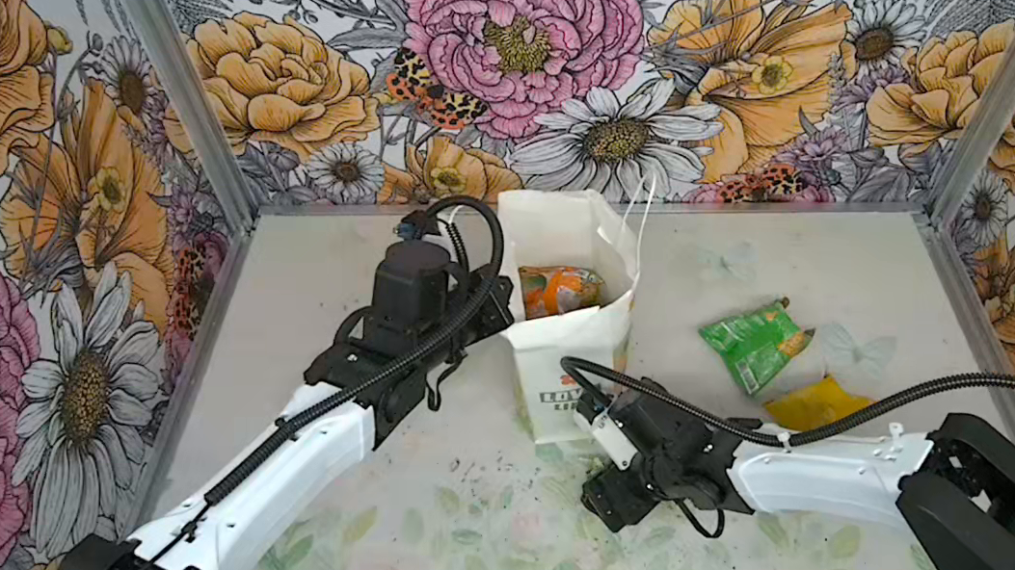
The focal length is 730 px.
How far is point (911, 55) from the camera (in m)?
1.063
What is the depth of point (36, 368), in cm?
78.4
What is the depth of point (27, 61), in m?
0.770
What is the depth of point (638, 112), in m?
1.130
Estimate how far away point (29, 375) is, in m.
0.775
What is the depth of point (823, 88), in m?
1.094
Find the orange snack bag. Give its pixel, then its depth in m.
(545, 291), 0.962 m
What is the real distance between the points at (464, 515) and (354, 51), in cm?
65.9
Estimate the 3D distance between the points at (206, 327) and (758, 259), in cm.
87.6
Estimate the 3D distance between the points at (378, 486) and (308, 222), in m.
0.530
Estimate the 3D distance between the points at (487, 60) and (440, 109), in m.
0.118
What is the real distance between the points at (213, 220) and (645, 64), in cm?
73.2
